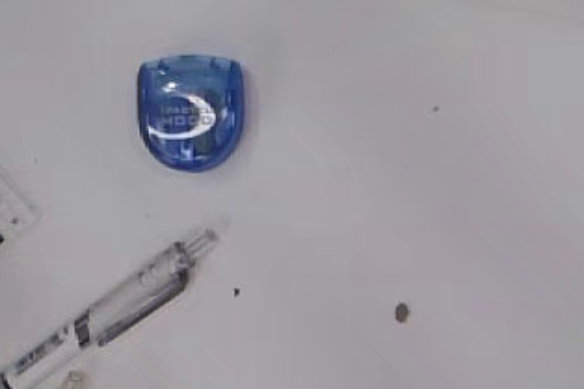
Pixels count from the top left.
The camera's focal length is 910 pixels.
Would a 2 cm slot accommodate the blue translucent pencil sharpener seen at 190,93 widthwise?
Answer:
nope
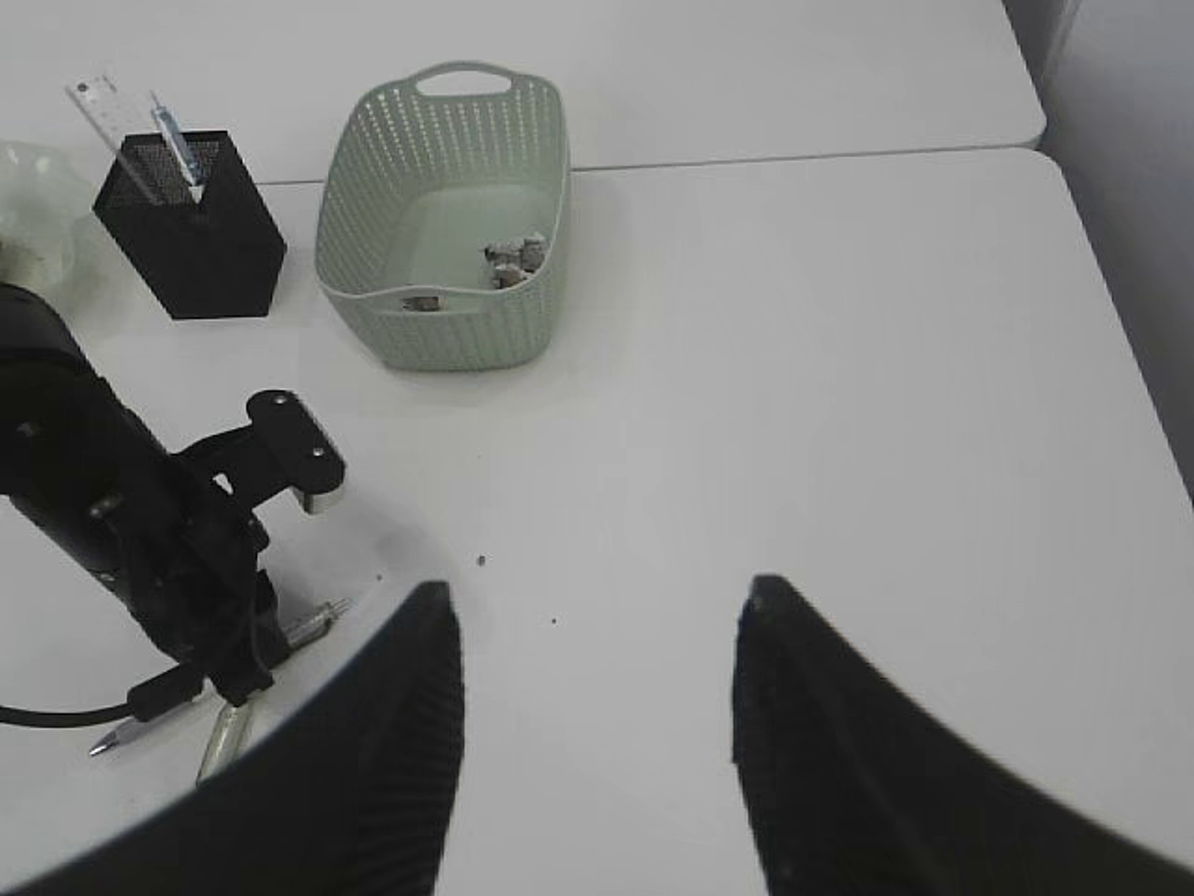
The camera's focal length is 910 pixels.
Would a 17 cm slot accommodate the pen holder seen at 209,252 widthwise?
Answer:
yep
